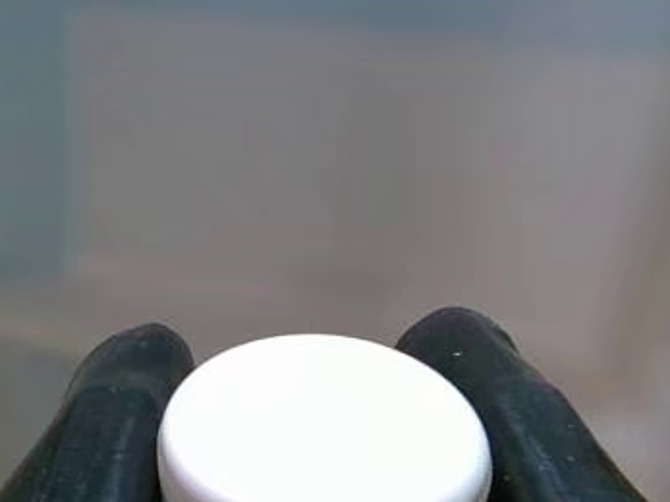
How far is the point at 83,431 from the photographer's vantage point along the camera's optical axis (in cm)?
6.7

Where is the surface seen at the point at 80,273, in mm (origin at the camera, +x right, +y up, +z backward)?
(-127, -11, -380)

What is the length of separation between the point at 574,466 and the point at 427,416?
0.01 metres

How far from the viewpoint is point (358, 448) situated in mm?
65

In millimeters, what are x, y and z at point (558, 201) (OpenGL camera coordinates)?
(87, 19, -325)

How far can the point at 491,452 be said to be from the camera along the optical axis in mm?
71

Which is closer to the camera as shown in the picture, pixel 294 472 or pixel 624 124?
pixel 294 472

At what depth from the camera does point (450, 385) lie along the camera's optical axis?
7.4 cm

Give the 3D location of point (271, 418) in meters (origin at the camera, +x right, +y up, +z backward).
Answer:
(-0.006, -0.015, -0.068)

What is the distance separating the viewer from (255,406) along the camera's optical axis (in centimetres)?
6.9

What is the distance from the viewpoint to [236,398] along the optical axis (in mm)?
70

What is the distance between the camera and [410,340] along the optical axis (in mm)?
91

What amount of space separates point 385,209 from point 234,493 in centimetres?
28.7

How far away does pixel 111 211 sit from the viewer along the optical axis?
1.224ft

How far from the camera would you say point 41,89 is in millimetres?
355

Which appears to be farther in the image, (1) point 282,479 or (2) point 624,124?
(2) point 624,124

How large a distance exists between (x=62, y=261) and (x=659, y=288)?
0.27 meters

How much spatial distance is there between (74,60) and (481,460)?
1.074 feet
